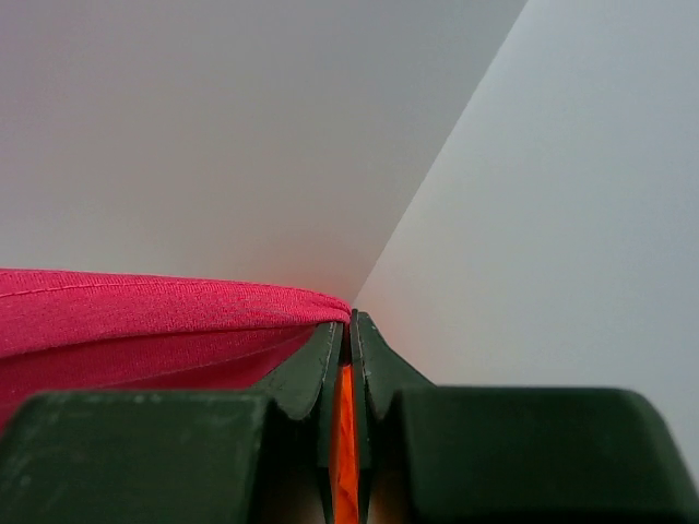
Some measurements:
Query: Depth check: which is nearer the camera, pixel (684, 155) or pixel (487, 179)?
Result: Pixel (684, 155)
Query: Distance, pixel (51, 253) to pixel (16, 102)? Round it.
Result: About 21 cm
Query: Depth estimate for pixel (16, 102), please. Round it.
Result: About 45 cm
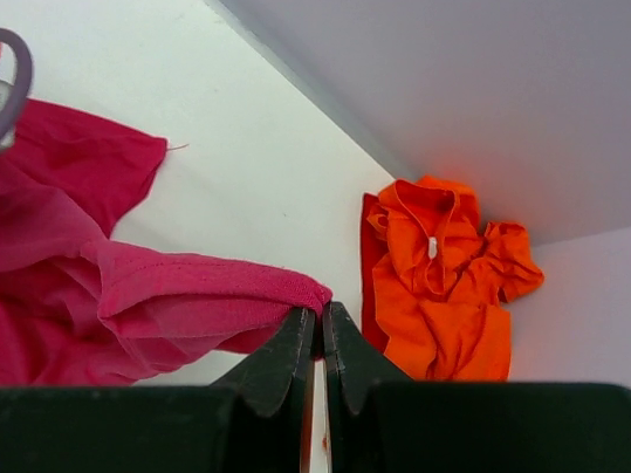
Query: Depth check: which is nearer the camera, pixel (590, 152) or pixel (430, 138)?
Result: Pixel (590, 152)
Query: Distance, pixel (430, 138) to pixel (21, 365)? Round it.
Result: About 54 cm
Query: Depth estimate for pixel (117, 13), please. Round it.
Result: About 54 cm
